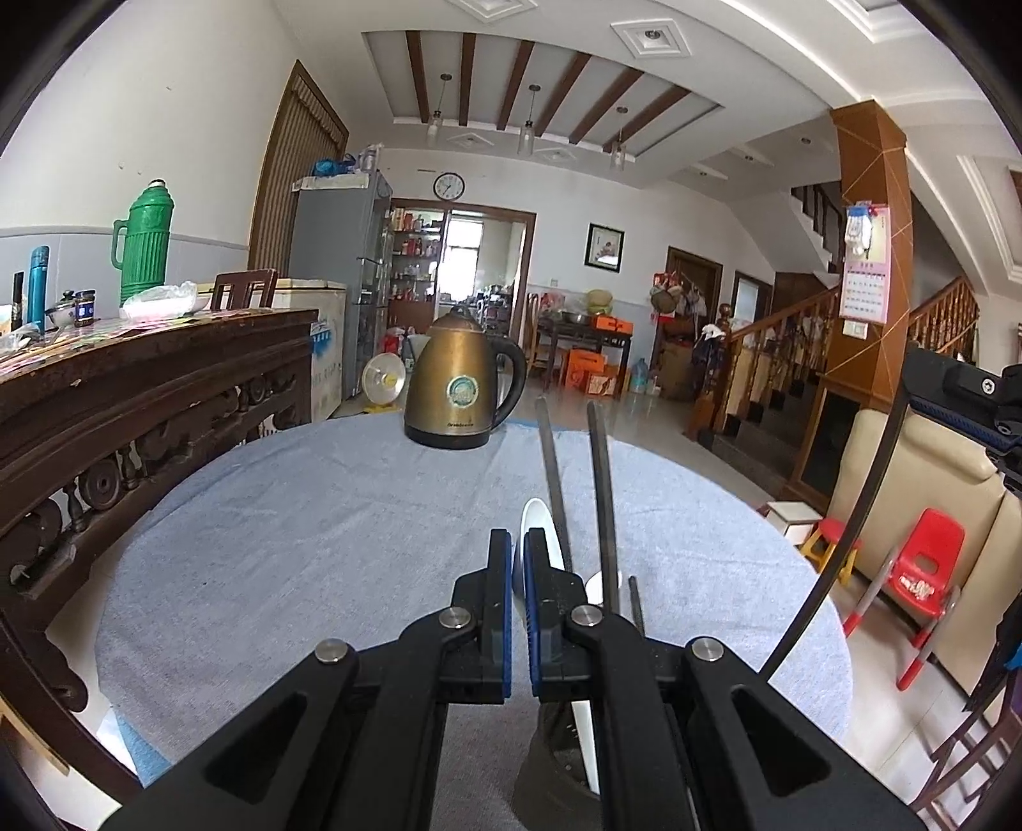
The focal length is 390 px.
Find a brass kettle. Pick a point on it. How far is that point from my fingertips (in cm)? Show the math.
Where the fingertips would meet: pixel (509, 540), depth ≈ 13.1 cm
Brass kettle: pixel (452, 411), depth ≈ 62.4 cm
Forward = object depth − fingertip depth = 62.4 − 13.1 = 49.3 cm
Right of the fingertips ≈ -9.2 cm
Down from the fingertips ≈ -7.9 cm
Total distance = √(forward² + right² + down²) = √(49.3² + (-9.2)² + (-7.9)²) = 50.8 cm
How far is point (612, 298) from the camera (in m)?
4.477
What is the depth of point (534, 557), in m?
0.106
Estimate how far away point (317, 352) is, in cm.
195.4
